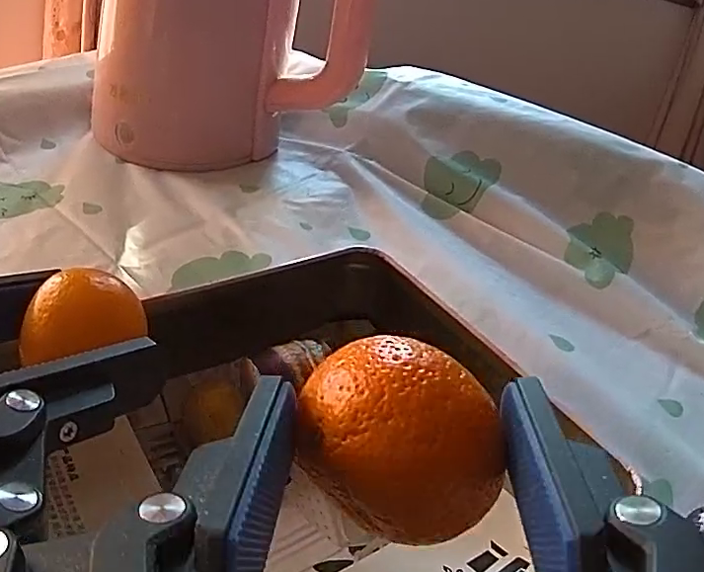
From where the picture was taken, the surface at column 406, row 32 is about 128.9 cm away.
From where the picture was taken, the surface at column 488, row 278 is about 31.0 cm away.
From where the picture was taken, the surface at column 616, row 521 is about 7.2 cm away.
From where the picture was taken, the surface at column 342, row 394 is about 11.2 cm away.
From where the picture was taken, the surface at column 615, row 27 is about 165.5 cm away.
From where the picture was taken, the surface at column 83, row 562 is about 7.4 cm away.
